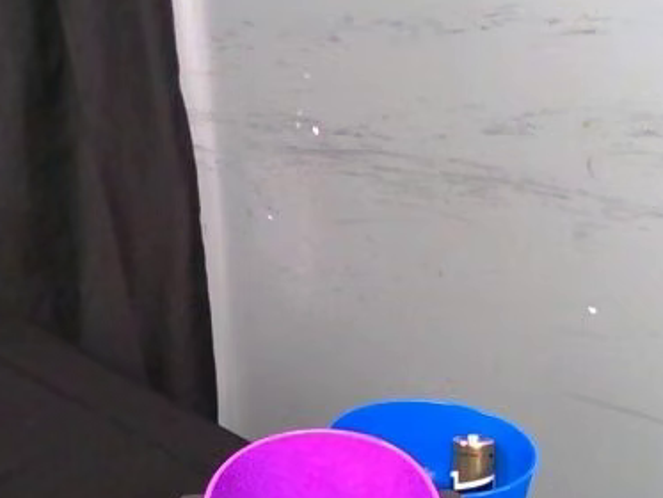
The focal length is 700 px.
> Checking: how far is the spot at [365, 306] from my camera right now? In mm, please. Number only.
826
> I need the actual distance from the spot at [7, 214] to the spot at [365, 306], not the on-screen one. In mm, please. Number only.
436
> How far off is the spot at [303, 319] from the spot at [480, 267]? In mm, please. Number only.
277
> Estimate the camera's range to the spot at [480, 267]. In mm, please. Number only.
709
> From the camera, how far is the spot at [303, 319]? In mm, please. Number only.
903
> Need depth of the spot at [7, 214] from the camera. In mm, please. Number only.
800
> How far from the camera would you say the spot at [519, 246] is? In mm, please. Number only.
675
> The spot at [288, 397] and the spot at [624, 109]: which is further from the camera?
spot at [288, 397]
